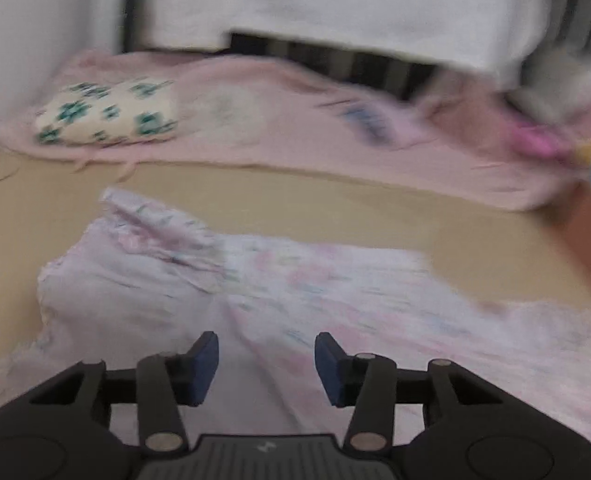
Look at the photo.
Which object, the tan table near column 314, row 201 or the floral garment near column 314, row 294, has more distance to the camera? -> tan table
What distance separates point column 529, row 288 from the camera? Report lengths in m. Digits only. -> 0.355
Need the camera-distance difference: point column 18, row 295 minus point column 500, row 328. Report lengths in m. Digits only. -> -0.101
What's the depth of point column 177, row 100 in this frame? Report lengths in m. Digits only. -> 0.437
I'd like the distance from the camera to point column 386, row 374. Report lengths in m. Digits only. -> 0.091
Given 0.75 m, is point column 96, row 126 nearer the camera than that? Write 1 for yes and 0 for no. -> 1
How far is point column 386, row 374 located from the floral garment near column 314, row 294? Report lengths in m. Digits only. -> 0.168
